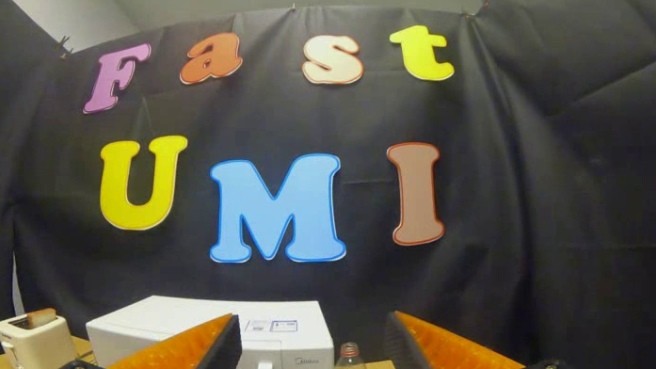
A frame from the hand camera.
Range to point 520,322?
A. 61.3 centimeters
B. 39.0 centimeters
A
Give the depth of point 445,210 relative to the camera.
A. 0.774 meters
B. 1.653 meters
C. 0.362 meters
A
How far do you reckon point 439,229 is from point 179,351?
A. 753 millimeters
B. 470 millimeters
A
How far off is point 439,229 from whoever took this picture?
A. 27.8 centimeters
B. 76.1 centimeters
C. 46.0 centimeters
B
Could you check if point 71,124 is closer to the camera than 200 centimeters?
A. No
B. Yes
B
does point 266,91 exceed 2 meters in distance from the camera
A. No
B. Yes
A
